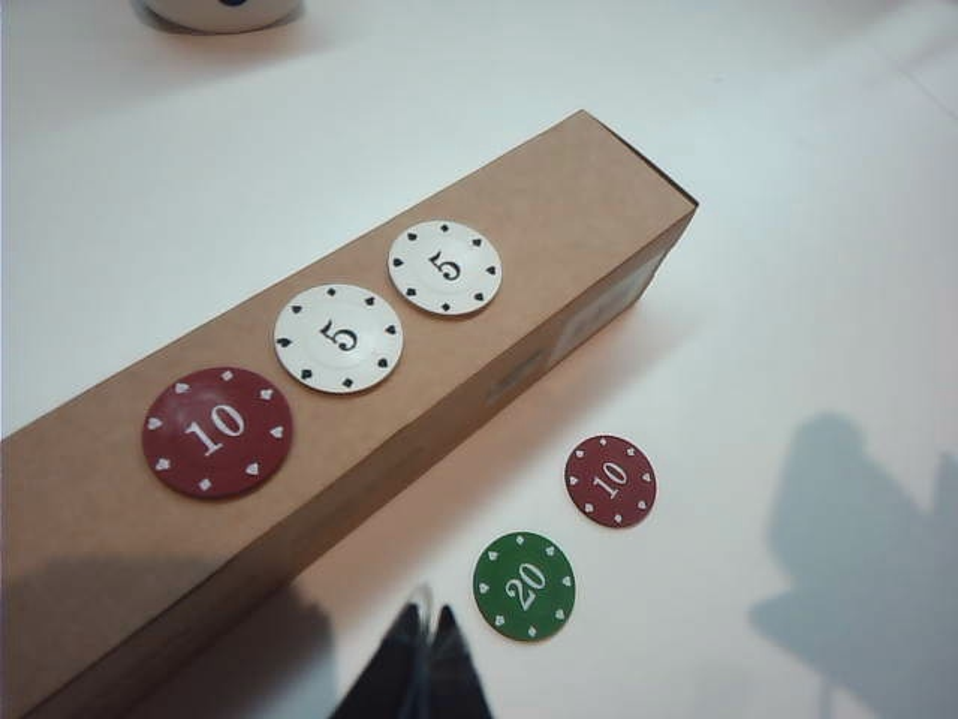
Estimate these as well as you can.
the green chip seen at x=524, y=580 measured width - 0.04m
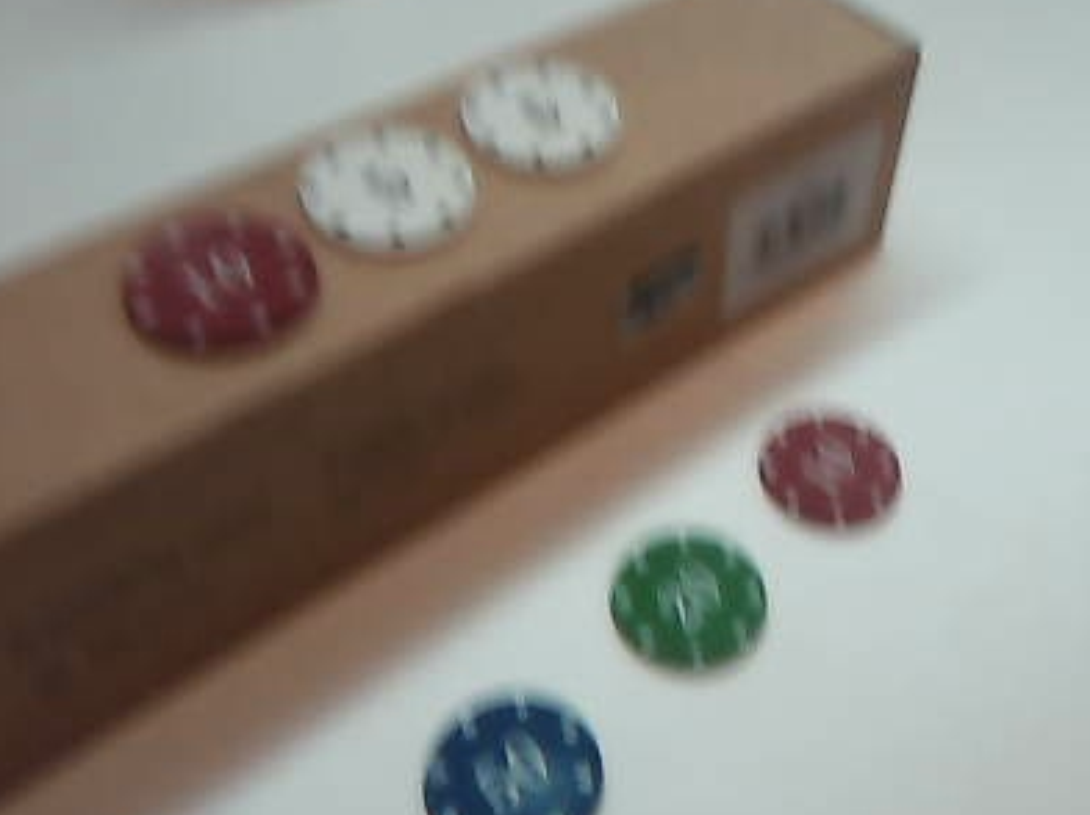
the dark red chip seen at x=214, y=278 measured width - 0.04m
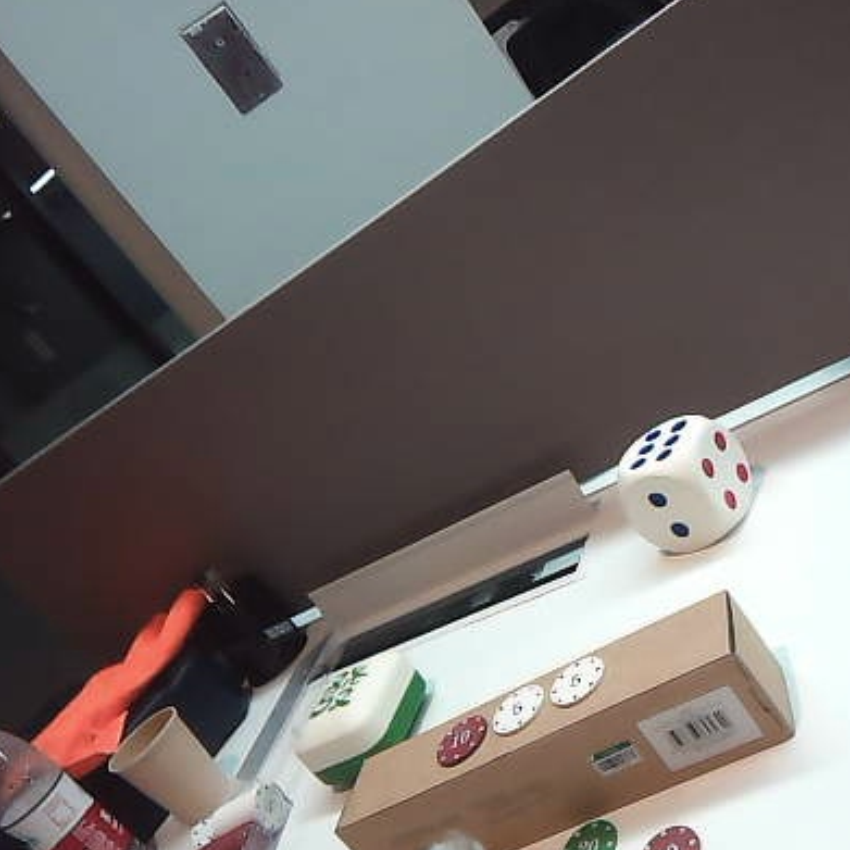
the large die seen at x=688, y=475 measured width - 0.10m
